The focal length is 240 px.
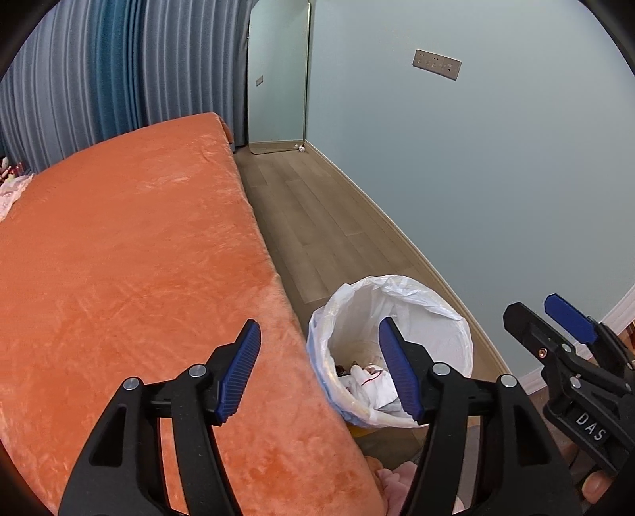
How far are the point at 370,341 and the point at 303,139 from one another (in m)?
1.94

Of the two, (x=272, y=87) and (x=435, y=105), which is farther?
(x=272, y=87)

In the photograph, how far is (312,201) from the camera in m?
1.44

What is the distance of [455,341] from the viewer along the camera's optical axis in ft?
1.17

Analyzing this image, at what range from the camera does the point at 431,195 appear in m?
0.99

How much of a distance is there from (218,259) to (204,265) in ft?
0.10

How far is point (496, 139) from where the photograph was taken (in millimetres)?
616

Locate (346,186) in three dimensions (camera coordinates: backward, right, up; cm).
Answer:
(-156.2, 18.5, 47.2)

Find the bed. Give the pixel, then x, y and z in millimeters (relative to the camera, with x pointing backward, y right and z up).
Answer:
(131, 253), at (-404, -394, 9)

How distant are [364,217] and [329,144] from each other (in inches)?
26.20

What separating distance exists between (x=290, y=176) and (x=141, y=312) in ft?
4.78

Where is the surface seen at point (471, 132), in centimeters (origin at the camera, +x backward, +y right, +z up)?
(-69.9, 57.4, 47.2)

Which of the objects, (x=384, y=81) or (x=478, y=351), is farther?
(x=384, y=81)

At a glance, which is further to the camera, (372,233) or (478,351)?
(372,233)

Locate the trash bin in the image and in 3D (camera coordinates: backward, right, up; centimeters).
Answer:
(449,330), at (-37.3, 22.9, -12.7)

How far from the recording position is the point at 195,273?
397mm

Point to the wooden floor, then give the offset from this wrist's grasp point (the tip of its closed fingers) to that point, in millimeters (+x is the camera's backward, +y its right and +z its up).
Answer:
(318,222), offset (-1181, -3, 228)

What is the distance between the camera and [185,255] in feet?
1.38

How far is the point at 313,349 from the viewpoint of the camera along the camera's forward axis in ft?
1.03

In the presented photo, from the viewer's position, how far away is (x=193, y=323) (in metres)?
0.33
